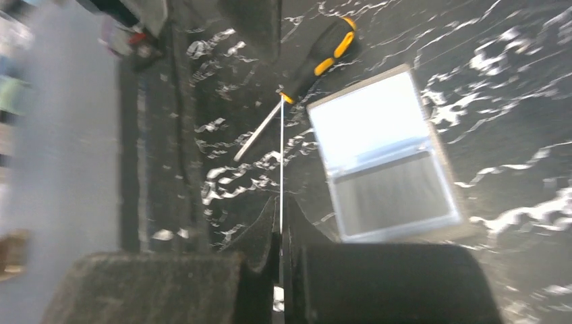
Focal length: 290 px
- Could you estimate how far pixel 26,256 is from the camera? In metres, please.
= 0.503
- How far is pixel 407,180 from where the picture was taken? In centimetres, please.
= 24.3
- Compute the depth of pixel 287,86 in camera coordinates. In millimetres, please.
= 315
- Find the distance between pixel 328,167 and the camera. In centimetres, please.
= 28.0
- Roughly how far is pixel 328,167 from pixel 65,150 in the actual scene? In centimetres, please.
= 51.1
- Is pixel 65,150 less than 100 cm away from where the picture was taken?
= Yes
